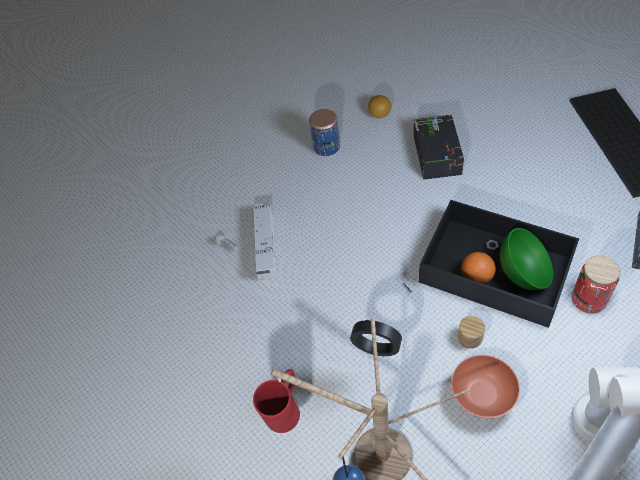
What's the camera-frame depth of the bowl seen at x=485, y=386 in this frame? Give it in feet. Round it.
5
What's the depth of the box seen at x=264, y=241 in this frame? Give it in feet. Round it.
5
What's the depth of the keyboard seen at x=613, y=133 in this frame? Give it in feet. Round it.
6
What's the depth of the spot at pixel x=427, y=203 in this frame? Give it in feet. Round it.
6
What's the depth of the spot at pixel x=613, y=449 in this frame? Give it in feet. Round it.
3
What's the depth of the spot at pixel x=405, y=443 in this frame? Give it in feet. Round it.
4
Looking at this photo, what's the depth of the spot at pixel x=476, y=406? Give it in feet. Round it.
4
